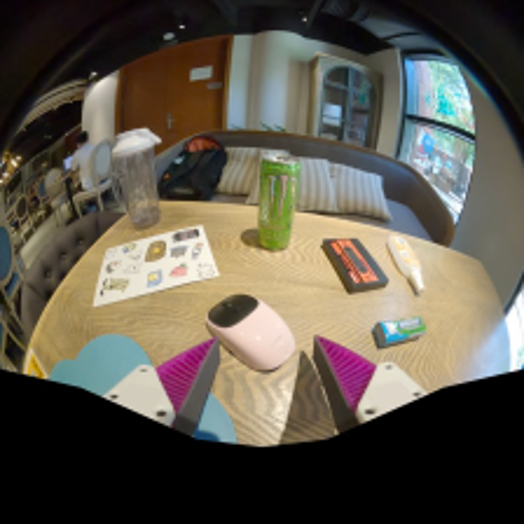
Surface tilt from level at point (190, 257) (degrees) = 1
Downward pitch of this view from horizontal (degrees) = 41
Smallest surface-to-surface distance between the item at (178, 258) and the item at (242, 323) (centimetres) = 6.7
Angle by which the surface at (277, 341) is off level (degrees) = 27
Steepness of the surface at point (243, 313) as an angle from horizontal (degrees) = 14
